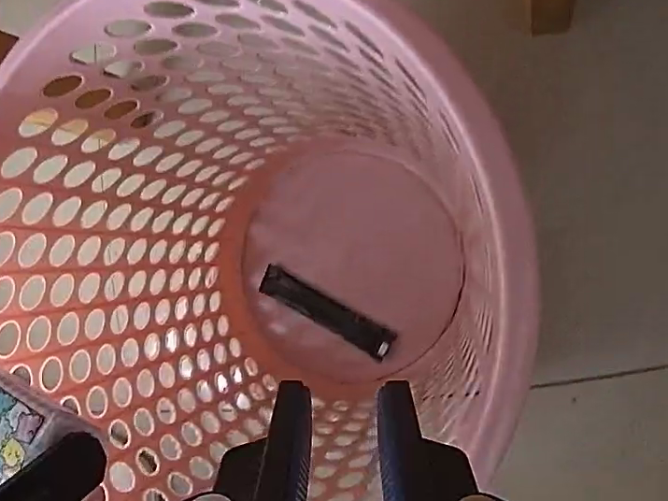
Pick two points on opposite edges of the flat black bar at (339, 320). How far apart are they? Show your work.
Actual size ≈ 10.2 cm
Edge pixels: (263, 276), (390, 349)
Size in the image = √((390 − 263)² + (349 − 276)²) = 146 px
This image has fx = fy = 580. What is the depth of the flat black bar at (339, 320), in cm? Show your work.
Depth = focal length × actual size ÷ size in the image = 580 × 10.2 ÷ 146 = 40.5 cm
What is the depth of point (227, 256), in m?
0.400
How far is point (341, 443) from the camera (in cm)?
30.3
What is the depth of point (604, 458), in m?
0.340
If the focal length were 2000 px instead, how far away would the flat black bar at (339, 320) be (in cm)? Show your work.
Depth = focal length × actual size ÷ size in the image = 2000 × 10.2 ÷ 146 = 139.7 cm
